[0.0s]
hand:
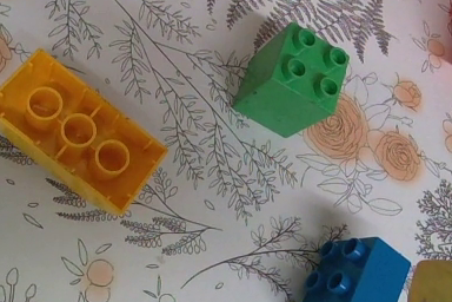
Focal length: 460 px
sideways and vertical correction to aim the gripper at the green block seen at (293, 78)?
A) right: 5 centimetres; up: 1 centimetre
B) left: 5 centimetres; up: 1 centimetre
A) right: 5 centimetres; up: 1 centimetre

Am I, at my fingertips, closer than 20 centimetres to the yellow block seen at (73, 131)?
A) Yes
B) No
A) Yes

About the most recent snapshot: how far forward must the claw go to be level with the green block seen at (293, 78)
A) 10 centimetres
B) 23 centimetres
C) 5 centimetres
A) 10 centimetres

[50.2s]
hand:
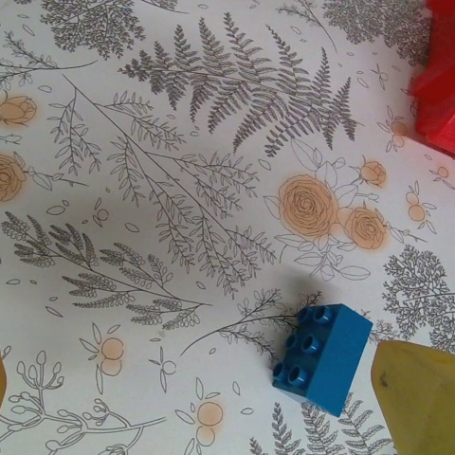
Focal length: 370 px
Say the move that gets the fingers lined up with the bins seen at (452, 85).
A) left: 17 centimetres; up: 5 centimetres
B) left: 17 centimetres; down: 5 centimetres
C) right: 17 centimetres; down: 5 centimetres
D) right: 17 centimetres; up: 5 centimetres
D) right: 17 centimetres; up: 5 centimetres

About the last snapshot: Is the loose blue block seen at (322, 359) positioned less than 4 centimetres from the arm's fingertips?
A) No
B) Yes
A) No

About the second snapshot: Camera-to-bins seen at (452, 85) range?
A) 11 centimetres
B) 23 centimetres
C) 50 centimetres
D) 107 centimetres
B) 23 centimetres

